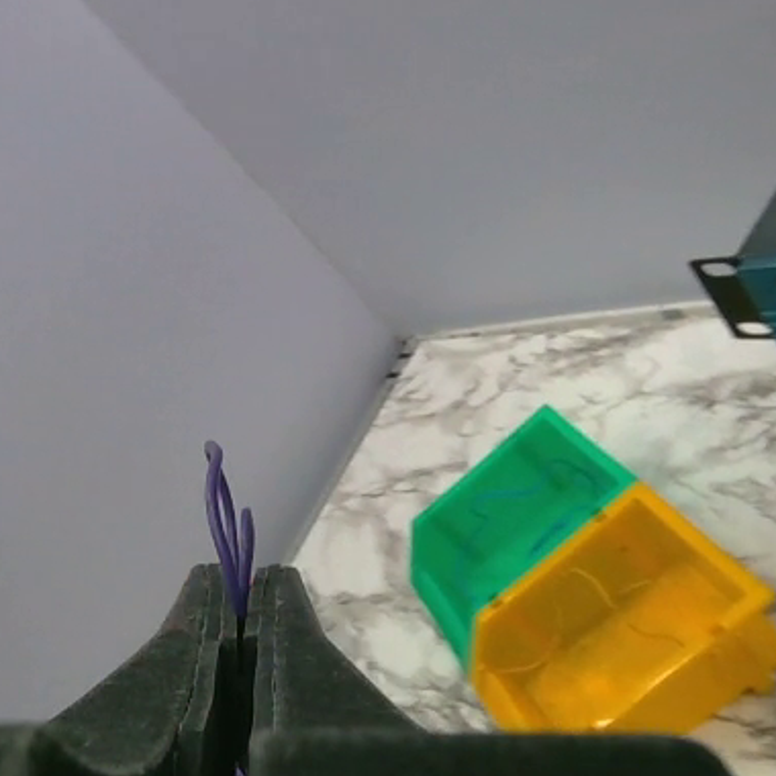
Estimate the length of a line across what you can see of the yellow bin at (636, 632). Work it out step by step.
Physical size ≈ 13.0 cm
Edges: (550, 556), (692, 727)
Size in the image = √((692 − 550)² + (727 − 556)²) = 222 px
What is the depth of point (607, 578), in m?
0.542
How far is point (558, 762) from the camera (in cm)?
3.3
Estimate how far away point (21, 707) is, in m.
0.765
